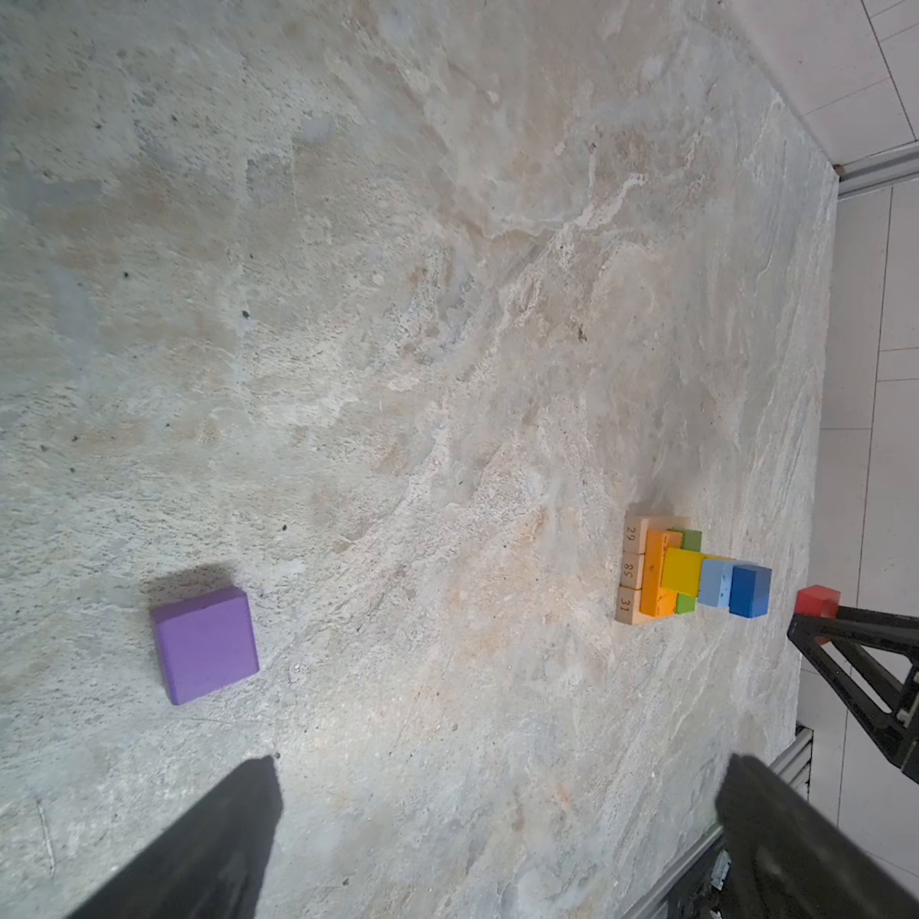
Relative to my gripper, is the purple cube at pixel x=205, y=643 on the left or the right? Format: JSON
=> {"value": "left"}
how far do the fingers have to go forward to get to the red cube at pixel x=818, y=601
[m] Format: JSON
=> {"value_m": 0.184}
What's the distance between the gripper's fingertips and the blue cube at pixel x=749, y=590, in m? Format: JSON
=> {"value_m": 0.298}
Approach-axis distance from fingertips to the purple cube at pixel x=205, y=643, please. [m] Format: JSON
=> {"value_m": 0.080}
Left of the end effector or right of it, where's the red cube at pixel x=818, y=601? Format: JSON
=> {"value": "right"}
